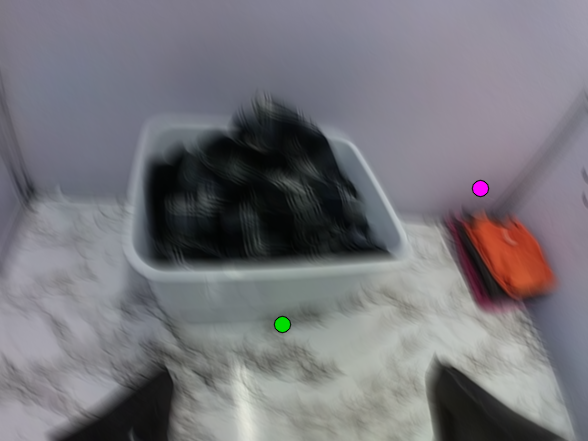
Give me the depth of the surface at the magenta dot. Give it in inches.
28.0

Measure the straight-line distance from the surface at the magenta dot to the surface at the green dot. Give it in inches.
24.1

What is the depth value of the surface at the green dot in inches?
17.8

